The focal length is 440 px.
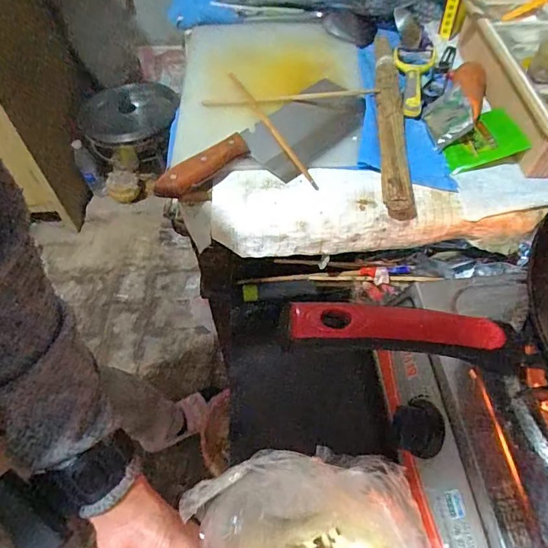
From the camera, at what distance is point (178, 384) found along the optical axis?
127.7 centimetres

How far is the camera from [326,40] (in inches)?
27.35

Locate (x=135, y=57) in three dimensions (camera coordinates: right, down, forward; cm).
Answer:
(-53.8, -84.5, 169.6)

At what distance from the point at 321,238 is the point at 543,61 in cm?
33.0

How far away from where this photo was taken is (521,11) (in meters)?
0.633

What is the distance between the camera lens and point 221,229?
50.8 centimetres

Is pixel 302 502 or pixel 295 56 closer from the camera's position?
pixel 302 502

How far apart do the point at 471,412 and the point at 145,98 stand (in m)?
1.695

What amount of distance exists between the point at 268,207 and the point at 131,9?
1.539 meters

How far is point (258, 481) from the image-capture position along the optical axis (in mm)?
329

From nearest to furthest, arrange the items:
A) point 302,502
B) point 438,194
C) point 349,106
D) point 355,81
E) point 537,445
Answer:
1. point 302,502
2. point 537,445
3. point 438,194
4. point 349,106
5. point 355,81

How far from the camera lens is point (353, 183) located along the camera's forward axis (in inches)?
20.20

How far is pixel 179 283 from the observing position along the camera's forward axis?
1.483m

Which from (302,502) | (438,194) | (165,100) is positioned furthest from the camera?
(165,100)

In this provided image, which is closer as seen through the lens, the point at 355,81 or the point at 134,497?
the point at 134,497

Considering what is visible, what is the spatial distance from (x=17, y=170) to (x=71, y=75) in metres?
0.436

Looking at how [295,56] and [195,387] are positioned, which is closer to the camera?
[295,56]

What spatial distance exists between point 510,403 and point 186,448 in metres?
0.944

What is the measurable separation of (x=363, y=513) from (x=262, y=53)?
0.658m

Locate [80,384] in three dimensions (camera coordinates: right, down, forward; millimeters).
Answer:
(-147, 84, 339)

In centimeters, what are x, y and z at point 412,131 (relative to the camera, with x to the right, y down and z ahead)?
(17.8, -18.2, 55.8)

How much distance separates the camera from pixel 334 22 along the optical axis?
0.712 metres

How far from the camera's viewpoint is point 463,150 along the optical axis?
52.2cm
